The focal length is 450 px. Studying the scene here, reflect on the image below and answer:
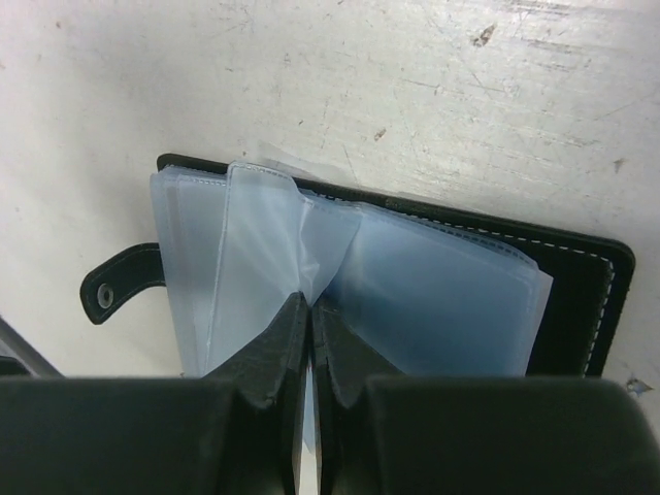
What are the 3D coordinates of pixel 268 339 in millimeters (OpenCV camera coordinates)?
(-14, 20, 99)

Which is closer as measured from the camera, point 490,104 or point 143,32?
point 490,104

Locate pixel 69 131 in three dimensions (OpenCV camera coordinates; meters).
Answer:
(-0.126, -0.056, 0.212)

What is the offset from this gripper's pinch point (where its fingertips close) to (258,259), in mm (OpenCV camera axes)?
(-18, -14, 5)

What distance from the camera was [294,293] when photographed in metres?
0.138

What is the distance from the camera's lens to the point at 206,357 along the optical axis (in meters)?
0.194

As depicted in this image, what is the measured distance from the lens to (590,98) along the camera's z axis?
9.0 centimetres

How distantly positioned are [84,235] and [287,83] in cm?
17.2

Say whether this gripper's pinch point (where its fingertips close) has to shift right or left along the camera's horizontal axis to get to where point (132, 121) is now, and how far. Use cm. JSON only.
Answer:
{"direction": "left", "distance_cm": 7.4}

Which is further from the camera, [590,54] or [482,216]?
[482,216]

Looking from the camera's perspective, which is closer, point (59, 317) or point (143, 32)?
point (143, 32)

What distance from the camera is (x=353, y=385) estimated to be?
0.074 metres

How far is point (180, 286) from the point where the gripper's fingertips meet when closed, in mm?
67

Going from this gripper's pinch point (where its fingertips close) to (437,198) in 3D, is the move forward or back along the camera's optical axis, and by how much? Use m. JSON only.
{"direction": "back", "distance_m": 0.033}

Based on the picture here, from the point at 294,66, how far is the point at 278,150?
2.6 cm

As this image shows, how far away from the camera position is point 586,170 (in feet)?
0.310

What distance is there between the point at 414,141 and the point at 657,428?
8.9 centimetres

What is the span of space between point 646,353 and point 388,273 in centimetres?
6.2

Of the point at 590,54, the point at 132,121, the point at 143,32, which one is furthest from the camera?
the point at 132,121

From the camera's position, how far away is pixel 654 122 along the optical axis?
0.085 meters

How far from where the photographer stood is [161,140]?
0.173 meters

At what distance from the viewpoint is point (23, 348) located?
1.308 ft

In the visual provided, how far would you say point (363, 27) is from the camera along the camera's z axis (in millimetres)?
111

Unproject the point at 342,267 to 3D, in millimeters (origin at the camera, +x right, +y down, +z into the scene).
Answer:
(4, 6, 135)

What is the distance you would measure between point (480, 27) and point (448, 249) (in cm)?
5.1

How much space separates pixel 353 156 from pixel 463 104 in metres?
0.034

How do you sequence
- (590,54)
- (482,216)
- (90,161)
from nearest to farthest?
(590,54)
(482,216)
(90,161)
